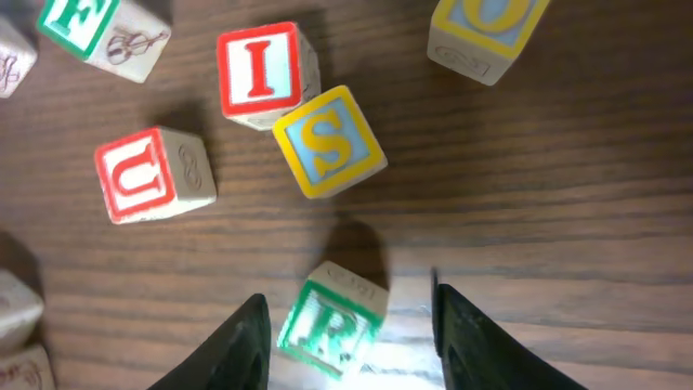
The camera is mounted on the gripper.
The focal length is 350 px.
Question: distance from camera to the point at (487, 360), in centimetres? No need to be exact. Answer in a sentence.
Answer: The point at (487, 360) sits about 6 cm away.

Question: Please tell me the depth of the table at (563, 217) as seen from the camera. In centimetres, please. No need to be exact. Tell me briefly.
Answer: 13 cm from the camera.

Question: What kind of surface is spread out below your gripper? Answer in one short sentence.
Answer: It is a dark brown wooden surface.

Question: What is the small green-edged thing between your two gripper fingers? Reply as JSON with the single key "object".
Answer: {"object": "toy alphabet block"}

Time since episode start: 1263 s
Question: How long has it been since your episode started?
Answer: 1263 s

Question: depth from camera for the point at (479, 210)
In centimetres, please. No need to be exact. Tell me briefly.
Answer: 14 cm from the camera.

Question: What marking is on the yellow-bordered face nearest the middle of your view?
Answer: A yellow letter S

